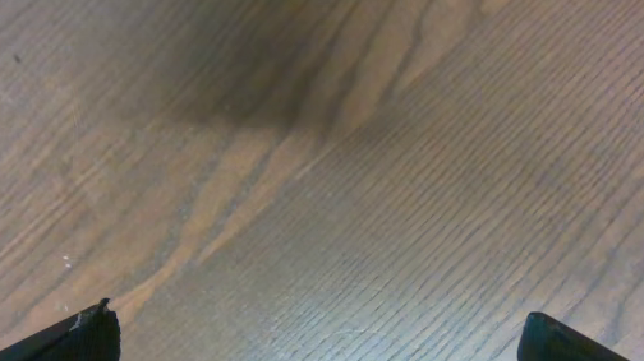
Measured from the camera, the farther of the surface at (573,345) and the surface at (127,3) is the surface at (127,3).
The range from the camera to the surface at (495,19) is 24.0 cm.
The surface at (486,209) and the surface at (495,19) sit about 10.9 cm from each other.
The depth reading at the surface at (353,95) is 24.3 cm.
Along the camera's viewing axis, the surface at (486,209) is 23.2 cm out.
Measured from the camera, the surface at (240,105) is 24.7 cm away.
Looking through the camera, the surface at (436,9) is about 24.3 cm away.
